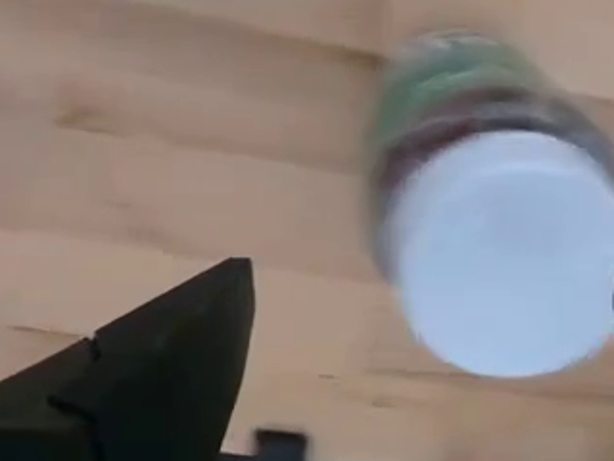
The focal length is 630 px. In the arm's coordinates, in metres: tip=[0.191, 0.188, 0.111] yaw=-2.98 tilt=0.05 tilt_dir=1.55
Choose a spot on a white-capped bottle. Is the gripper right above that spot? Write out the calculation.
White-capped bottle: pixel (513, 233)
Going straight down, the gripper lands at: (435, 232)
Gap right in the picture: about 0.016 m
Gap up in the picture: about -0.002 m
Picture right, in the arm's axes = (cos(yaw), sin(yaw)) = (cos(-2.98), sin(-2.98)) = (-0.987, -0.161)
Picture up, in the arm's axes = (-sin(yaw), cos(yaw)) = (0.161, -0.987)
Move = gap right * picture right + gap up * picture up = 0.016 * (-0.987, -0.161) + (-0.002) * (0.161, -0.987) = (-0.016, -0.001) m
Target = tip + move = (0.191, 0.188) + (-0.016, -0.001) = (0.175, 0.187) m
Length of the move = sqrt((-0.016)^2 + (-0.001)^2) = 0.016 m
Lined up (within 0.02 m)? 0.016 < 0.02, so yes
